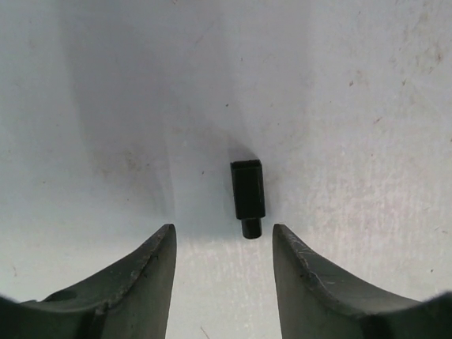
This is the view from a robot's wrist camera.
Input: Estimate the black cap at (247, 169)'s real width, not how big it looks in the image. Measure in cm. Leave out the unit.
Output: 1.3
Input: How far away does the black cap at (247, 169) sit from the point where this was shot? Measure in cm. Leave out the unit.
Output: 14.1
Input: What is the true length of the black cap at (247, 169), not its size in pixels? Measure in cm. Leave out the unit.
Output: 3.5
